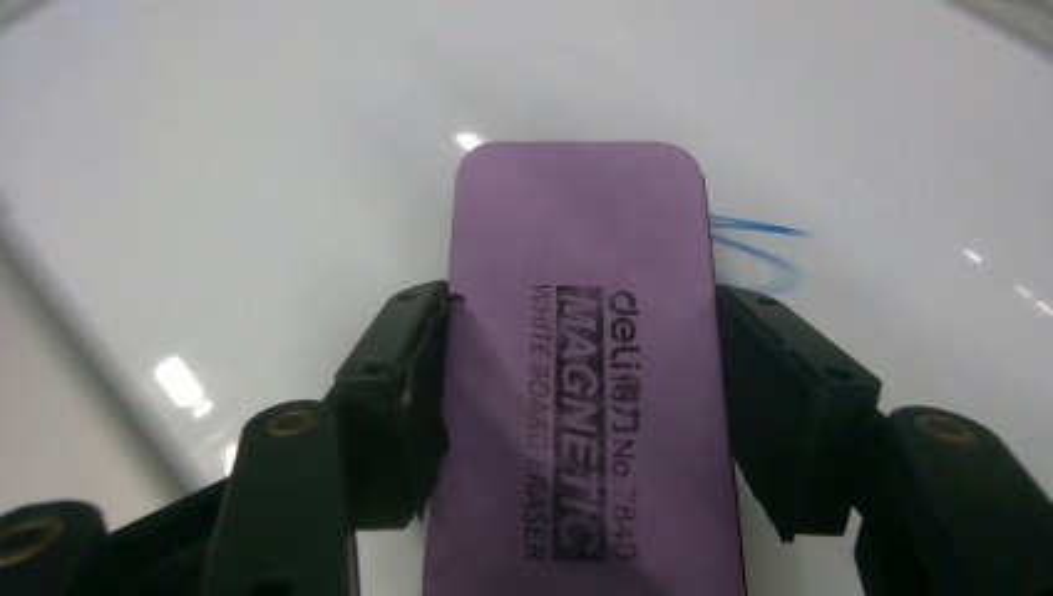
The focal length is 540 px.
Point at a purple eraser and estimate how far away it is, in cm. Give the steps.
Position in the image: (582, 500)
Edges: (448, 370), (718, 370)
Apparent size = 718 - 448 = 270 px
True size ≈ 4.3 cm
Depth = focal length × true size / apparent size = 540 × 4.3 / 270 = 8.6 cm
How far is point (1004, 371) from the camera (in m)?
0.121
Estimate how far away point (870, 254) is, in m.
0.131
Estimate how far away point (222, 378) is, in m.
0.127
